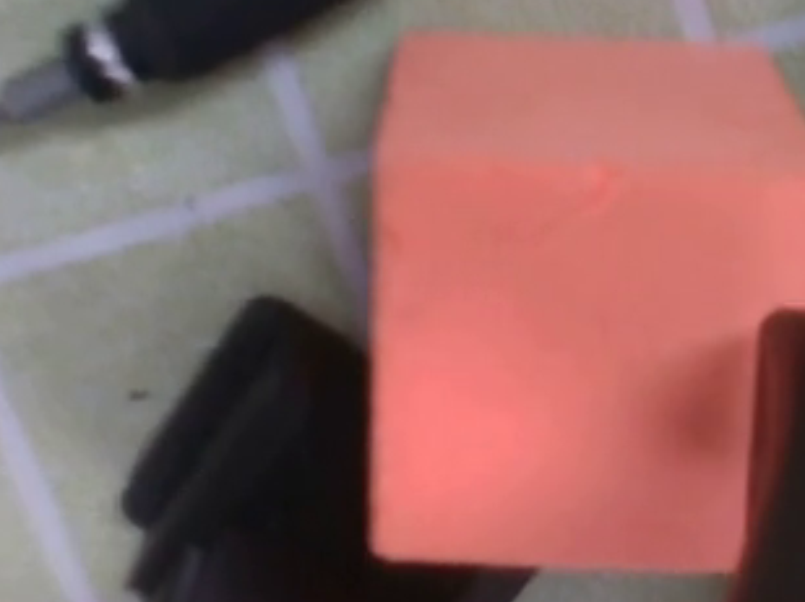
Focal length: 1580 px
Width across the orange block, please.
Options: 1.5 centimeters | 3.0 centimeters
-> 3.0 centimeters
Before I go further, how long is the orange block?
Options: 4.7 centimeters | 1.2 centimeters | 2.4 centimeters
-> 4.7 centimeters
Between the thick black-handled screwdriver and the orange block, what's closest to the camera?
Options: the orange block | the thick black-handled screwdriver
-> the orange block
